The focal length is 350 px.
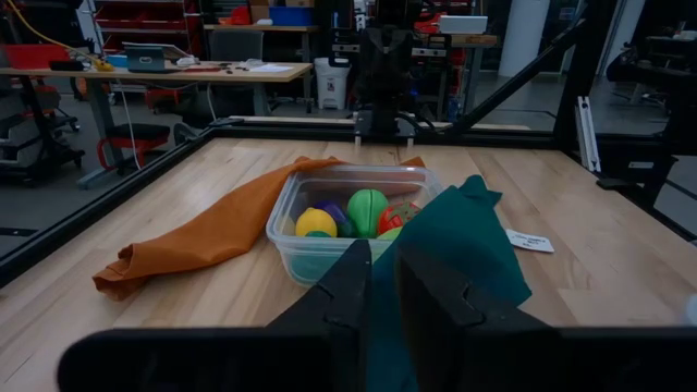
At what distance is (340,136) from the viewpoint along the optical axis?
0.758 metres

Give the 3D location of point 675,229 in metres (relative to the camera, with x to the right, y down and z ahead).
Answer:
(0.416, 0.038, 0.446)

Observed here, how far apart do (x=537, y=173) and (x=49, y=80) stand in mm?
5064

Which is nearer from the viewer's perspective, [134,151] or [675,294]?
[675,294]

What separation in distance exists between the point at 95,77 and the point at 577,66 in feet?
8.267

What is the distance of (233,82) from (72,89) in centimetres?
365.2

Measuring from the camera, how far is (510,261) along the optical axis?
0.285 m

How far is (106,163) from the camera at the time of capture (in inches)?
109.70

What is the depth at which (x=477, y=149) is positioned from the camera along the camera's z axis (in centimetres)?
72.4

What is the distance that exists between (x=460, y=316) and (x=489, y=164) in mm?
636

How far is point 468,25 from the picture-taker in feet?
7.346

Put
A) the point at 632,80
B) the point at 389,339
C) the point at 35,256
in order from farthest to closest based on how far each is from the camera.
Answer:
1. the point at 632,80
2. the point at 35,256
3. the point at 389,339

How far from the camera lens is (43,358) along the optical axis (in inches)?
10.42

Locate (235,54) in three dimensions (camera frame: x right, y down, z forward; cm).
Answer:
(-96.7, -121.5, 295.2)

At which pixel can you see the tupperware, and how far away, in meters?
[294,256], 0.304 meters

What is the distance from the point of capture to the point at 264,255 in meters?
0.386

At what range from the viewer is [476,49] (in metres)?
2.316

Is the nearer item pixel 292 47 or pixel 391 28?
pixel 391 28
